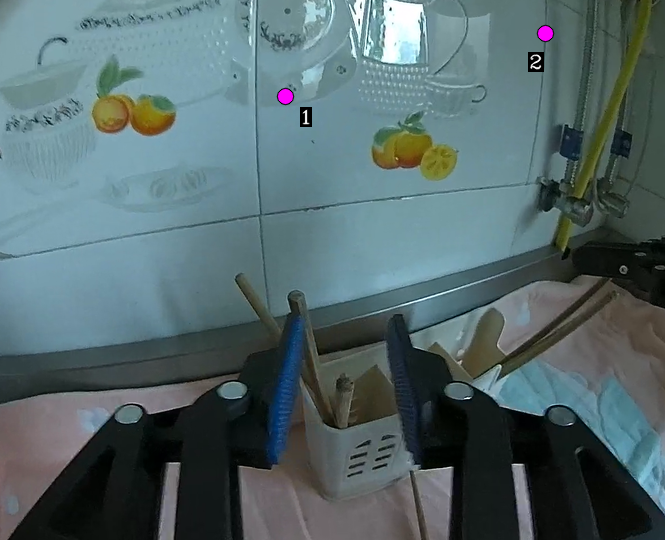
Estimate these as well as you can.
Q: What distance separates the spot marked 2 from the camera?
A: 28.3 centimeters
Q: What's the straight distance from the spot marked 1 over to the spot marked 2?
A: 32.5 centimeters
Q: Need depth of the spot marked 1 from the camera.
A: 23.9 centimeters
